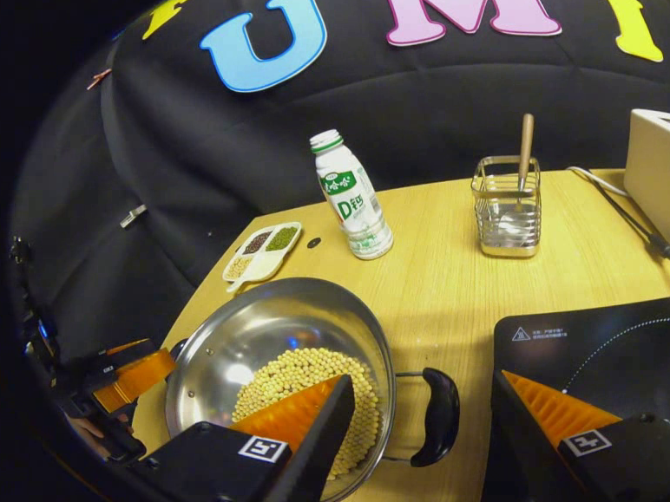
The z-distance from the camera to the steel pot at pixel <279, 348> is 29cm.
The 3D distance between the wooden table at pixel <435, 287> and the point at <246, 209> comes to 67cm.
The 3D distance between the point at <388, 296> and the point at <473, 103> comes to 47cm.
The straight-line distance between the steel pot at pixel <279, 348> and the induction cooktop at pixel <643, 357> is 34cm.
